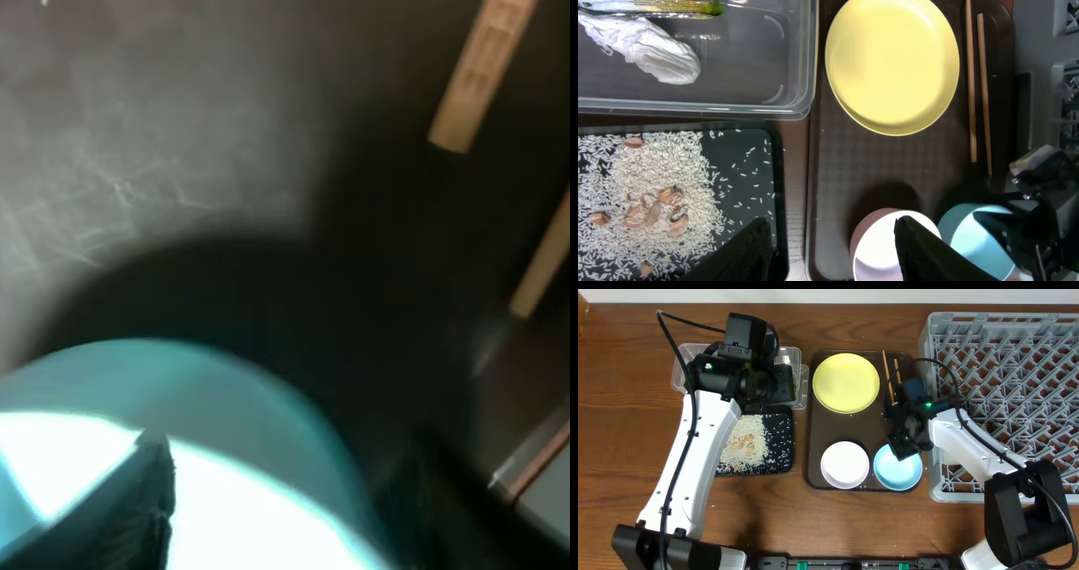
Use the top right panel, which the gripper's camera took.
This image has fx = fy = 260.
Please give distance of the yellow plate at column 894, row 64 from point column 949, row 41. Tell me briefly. approx 82 mm
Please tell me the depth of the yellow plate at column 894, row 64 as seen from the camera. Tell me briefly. Roughly 335 mm.
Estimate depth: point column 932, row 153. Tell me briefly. Roughly 359 mm from the viewpoint.
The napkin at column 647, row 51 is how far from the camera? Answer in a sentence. I'd say 239 mm.
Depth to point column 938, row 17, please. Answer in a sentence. The depth is 328 mm.
